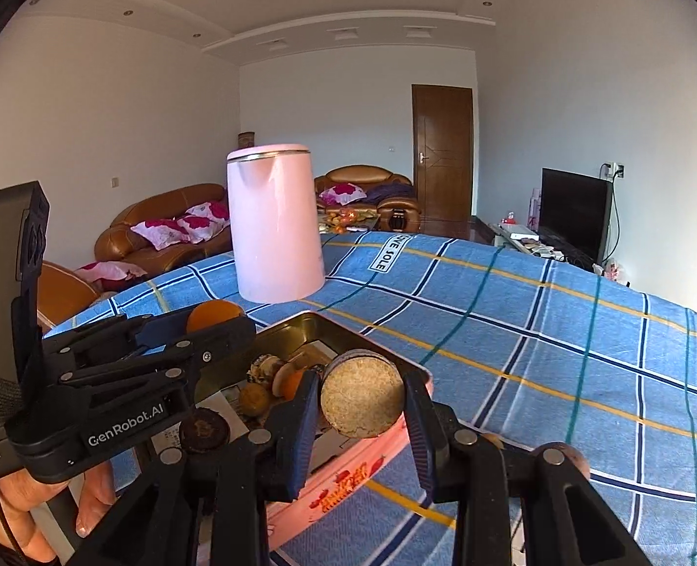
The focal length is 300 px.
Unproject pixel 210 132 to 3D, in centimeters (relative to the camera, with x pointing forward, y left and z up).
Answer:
(338.6, 186.4, 205.6)

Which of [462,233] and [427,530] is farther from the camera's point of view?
[462,233]

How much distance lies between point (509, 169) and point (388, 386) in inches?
132.71

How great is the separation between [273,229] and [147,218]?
2.52 meters

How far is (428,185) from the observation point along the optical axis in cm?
413.2

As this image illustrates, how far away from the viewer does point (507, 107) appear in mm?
2501

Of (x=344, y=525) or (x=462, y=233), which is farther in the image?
(x=462, y=233)

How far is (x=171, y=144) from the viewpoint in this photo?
2.77m

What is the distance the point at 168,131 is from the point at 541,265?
3720 mm

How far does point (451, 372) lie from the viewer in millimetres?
260

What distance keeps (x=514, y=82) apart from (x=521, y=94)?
0.25m

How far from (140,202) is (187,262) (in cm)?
100.1

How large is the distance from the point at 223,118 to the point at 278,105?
83.0cm

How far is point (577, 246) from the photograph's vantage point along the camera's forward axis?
132.9cm

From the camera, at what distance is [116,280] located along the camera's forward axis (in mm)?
1151

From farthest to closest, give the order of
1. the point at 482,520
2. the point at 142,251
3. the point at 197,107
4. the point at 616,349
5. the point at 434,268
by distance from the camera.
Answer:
the point at 197,107, the point at 142,251, the point at 434,268, the point at 616,349, the point at 482,520

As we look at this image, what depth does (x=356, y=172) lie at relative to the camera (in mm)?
3777

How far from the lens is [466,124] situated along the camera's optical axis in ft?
12.10

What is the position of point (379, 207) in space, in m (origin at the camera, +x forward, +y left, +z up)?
(3.236, -0.335, 0.829)

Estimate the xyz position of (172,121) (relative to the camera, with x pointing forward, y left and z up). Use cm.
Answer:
(269.4, 205.5, 190.6)

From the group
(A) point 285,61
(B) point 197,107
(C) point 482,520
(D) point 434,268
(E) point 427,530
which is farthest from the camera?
(A) point 285,61

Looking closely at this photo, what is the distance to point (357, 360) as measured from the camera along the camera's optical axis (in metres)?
0.11

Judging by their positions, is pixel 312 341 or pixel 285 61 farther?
pixel 285 61
